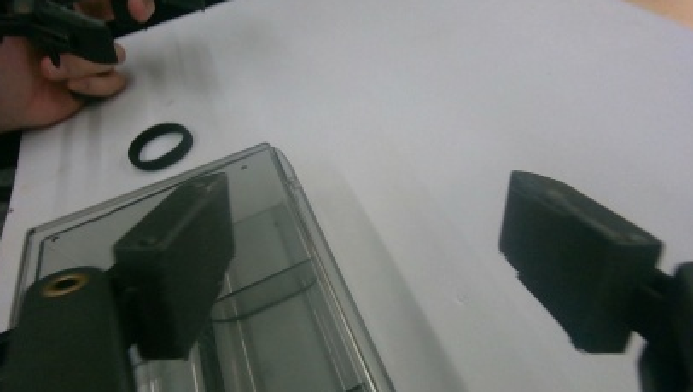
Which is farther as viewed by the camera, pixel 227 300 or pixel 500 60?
pixel 500 60

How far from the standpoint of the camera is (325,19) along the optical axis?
0.34 metres

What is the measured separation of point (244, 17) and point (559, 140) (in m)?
0.31

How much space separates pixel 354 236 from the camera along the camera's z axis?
0.672ft

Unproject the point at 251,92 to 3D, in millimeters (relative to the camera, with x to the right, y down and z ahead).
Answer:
(-76, -83, 296)

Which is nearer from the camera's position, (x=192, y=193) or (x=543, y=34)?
(x=192, y=193)

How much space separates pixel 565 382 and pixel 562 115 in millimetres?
159

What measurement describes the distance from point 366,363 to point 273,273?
2.59 inches

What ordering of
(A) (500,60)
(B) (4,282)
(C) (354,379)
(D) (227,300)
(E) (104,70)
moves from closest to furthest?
(C) (354,379), (D) (227,300), (B) (4,282), (A) (500,60), (E) (104,70)

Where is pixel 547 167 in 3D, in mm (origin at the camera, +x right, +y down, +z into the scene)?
(114, -16, 212)

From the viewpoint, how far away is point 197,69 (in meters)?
0.33

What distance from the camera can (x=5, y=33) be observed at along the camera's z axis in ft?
0.76

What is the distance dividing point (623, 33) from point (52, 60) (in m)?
0.42

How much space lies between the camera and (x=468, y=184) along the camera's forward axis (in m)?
0.21

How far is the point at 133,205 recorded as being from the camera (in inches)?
7.18

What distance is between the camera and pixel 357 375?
0.16m

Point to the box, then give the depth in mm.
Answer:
[262, 275], 195 mm

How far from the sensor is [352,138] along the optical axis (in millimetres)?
249
